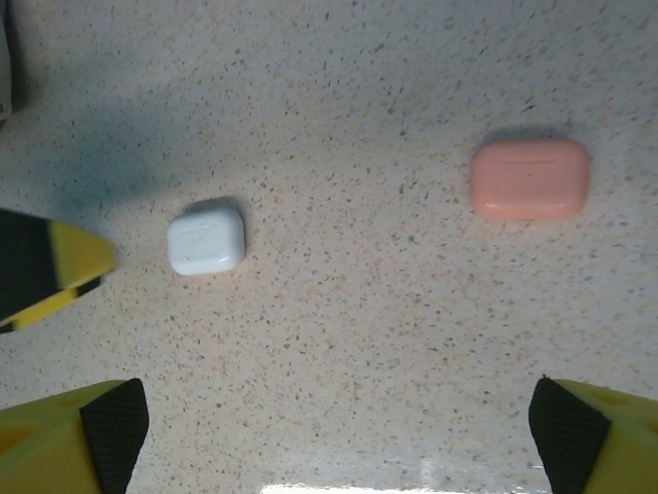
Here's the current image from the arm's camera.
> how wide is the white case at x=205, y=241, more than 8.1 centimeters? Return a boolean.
False
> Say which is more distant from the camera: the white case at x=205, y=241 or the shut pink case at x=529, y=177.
The white case.
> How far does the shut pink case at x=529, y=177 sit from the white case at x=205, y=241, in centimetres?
Roughly 20.5 centimeters.
